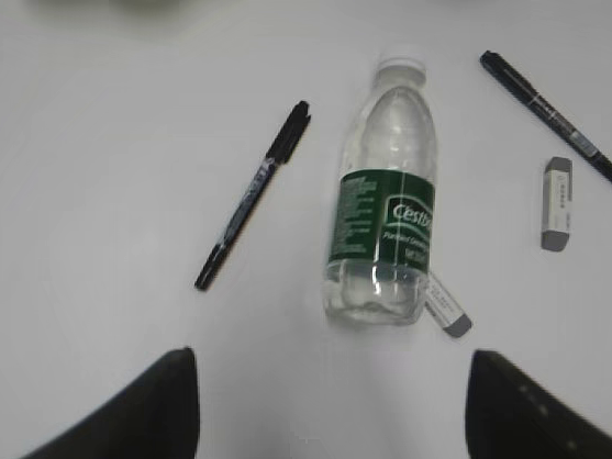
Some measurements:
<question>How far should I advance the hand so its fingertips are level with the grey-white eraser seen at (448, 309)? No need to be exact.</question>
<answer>That'd be 21 centimetres.</answer>
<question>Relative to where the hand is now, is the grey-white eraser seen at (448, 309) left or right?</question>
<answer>Right for the grey-white eraser seen at (448, 309).</answer>
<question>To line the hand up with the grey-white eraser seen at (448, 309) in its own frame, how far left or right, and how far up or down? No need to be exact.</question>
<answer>Shift 8 centimetres right and 9 centimetres down.</answer>
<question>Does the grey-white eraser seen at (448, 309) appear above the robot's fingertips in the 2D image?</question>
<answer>Yes.</answer>
